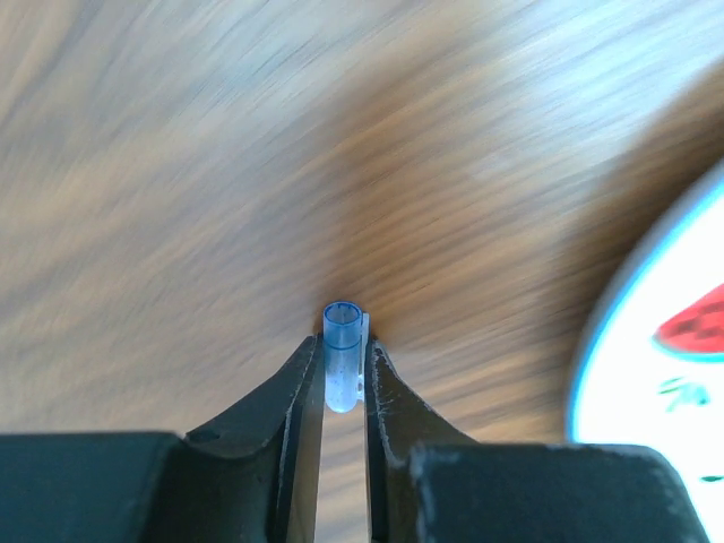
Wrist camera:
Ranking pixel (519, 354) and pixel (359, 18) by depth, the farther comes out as pixel (519, 354).
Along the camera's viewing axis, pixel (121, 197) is 128 mm out.
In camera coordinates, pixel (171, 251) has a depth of 136 mm.
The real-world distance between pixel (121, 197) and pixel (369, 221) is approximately 73 mm.
